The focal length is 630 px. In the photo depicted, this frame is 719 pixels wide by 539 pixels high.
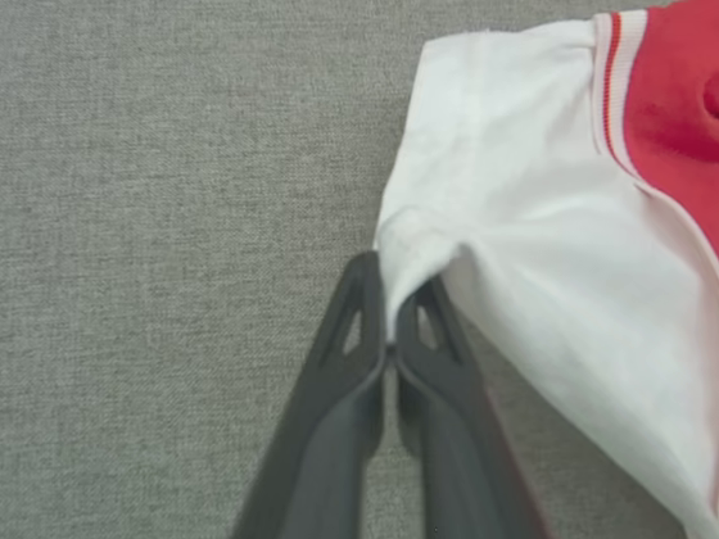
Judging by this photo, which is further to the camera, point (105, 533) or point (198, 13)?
point (198, 13)

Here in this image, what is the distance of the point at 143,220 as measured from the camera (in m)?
0.168

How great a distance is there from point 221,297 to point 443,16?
0.388 feet

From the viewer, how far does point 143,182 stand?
172mm

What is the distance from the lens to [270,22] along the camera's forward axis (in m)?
0.194

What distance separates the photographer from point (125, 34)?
0.188 m

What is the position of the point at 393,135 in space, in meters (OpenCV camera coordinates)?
(0.010, -0.040, 0.185)

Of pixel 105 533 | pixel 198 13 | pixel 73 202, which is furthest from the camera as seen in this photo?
pixel 198 13

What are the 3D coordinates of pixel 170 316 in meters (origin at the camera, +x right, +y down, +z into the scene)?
(-0.048, 0.012, 0.162)

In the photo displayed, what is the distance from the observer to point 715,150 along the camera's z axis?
0.613 ft

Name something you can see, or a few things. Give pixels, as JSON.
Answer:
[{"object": "white sleeve", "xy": [547, 212]}]

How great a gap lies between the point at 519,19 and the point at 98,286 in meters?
0.156

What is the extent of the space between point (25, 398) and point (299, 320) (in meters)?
0.068

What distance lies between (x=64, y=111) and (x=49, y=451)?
0.093m

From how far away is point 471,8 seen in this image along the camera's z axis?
20.6cm

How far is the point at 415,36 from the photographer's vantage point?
19.9cm

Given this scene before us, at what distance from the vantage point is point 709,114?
0.184 m

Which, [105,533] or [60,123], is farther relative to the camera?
[60,123]
